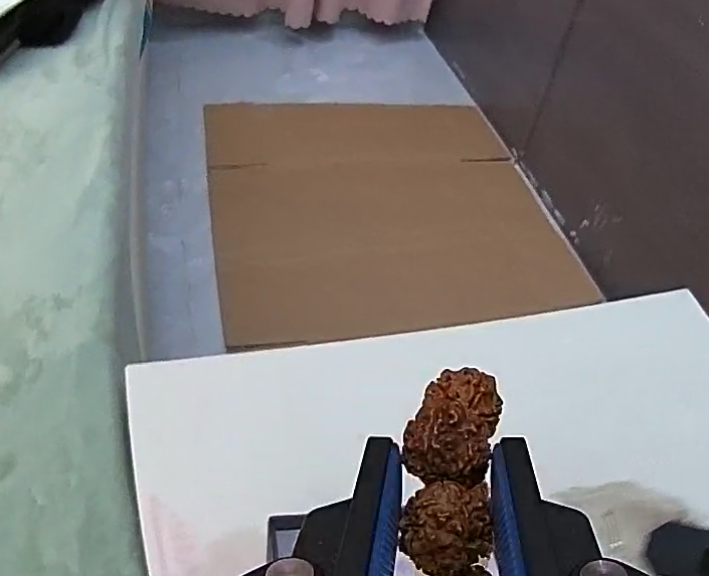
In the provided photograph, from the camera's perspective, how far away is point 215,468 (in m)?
0.325

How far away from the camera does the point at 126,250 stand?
0.496 meters

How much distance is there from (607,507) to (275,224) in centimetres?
99.9

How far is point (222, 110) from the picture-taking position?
1.373 metres

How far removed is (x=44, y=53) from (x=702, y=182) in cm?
93.9

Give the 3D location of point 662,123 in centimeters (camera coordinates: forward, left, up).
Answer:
(92.6, -51.1, 28.3)

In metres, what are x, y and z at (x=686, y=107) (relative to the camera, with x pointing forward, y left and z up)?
(0.865, -0.526, 0.297)

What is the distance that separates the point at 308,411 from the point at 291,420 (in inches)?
0.47

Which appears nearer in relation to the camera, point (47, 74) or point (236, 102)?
point (47, 74)

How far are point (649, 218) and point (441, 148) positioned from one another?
21.53 inches

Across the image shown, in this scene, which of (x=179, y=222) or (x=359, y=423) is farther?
(x=179, y=222)

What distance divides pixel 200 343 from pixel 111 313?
53.6cm

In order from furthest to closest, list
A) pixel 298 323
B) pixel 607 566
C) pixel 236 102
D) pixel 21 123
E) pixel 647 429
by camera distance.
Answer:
pixel 236 102 → pixel 298 323 → pixel 21 123 → pixel 647 429 → pixel 607 566

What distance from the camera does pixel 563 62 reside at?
116.9 cm

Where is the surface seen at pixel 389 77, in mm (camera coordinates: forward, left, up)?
(1588, -84, 560)

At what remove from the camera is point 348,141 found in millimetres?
1350

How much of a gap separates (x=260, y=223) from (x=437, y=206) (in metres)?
0.358

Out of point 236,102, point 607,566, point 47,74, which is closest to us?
point 607,566

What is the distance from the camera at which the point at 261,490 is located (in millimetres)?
321

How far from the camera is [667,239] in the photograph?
37.18 inches

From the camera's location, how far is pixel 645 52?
0.940m

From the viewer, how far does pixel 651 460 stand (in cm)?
36.2

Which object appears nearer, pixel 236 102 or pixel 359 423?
pixel 359 423
